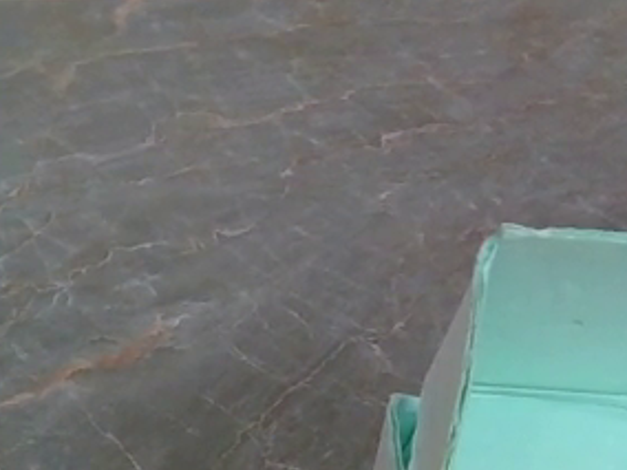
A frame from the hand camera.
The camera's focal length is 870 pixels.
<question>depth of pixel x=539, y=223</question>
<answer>approx. 329 mm</answer>
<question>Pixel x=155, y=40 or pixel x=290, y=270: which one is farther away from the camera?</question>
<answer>pixel x=155, y=40</answer>
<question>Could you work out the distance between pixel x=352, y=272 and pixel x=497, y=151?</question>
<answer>approx. 111 mm</answer>
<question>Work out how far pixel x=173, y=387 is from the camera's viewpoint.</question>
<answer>approx. 249 mm</answer>
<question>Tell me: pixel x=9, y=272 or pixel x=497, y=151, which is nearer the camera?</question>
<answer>pixel x=9, y=272</answer>
